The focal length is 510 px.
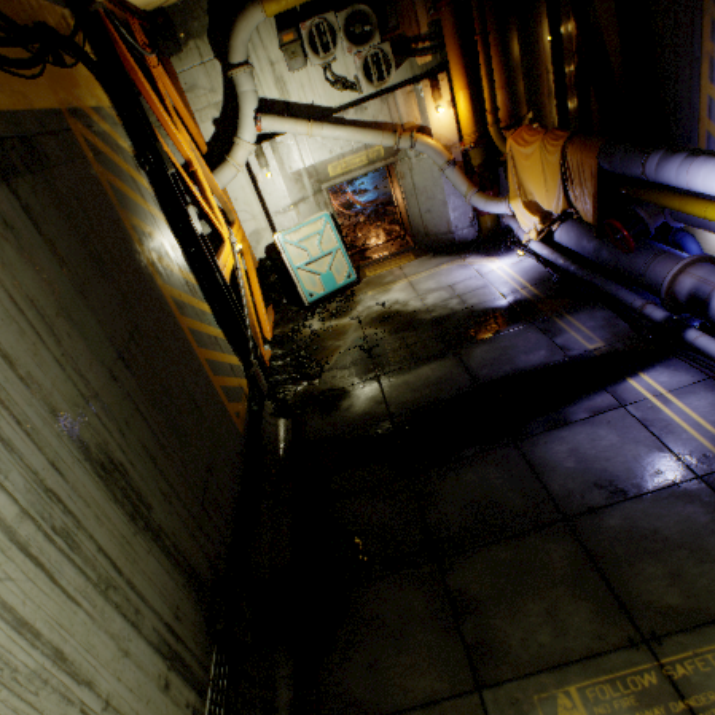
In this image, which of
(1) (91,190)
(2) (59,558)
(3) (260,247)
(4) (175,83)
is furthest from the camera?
(3) (260,247)

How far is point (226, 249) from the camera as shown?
11.1 meters

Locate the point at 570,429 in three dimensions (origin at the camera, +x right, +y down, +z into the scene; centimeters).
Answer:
(285, 99, 680)

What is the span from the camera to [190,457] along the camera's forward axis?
5404mm

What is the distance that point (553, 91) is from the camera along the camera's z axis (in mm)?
12648

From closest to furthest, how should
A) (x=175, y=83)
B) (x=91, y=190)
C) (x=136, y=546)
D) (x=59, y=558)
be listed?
(x=59, y=558) → (x=136, y=546) → (x=91, y=190) → (x=175, y=83)

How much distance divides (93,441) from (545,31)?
13066mm

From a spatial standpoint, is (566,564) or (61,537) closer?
(61,537)

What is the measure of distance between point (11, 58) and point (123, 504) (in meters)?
4.19

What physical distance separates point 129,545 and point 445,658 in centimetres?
307

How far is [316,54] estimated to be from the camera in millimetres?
12101

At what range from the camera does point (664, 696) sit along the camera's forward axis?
3831 millimetres

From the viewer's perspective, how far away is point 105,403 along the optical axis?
4.20 metres

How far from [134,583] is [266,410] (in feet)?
18.6

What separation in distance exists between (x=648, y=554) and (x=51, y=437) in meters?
5.37

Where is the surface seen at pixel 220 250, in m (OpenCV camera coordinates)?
(-2.87, -2.17, 10.86)

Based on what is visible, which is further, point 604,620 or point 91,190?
point 91,190

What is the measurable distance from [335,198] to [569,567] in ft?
73.1

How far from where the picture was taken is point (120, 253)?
5.59 m

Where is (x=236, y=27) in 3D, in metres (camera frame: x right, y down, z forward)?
(-2.62, -7.03, 11.68)

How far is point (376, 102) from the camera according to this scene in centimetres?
1295

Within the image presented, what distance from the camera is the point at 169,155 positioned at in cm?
922

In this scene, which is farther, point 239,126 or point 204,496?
point 239,126
